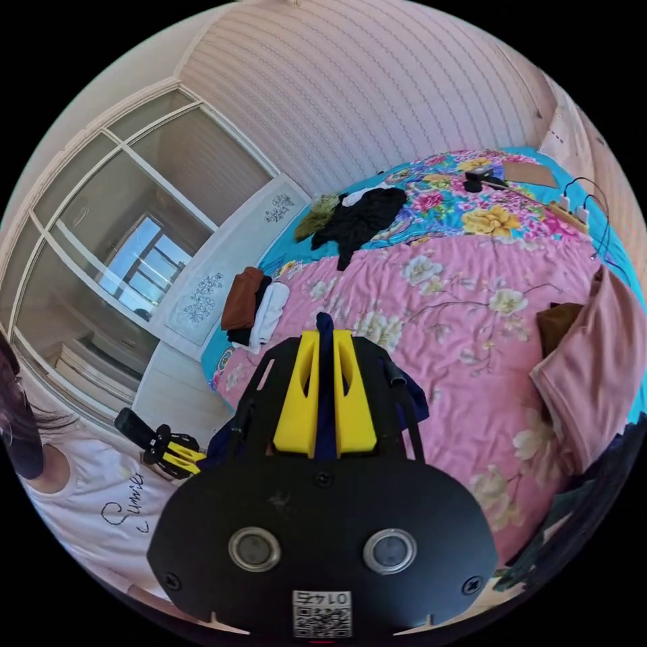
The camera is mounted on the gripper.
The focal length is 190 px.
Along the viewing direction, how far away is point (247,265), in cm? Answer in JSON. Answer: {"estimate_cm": 138.9}
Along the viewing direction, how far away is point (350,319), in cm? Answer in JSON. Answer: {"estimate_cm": 58.2}
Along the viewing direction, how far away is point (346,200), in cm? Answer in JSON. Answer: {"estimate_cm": 107.4}
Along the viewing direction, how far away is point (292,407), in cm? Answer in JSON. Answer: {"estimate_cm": 7.1}
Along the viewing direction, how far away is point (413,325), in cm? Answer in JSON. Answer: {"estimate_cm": 43.6}
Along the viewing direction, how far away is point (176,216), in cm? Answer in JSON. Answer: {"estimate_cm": 104.5}
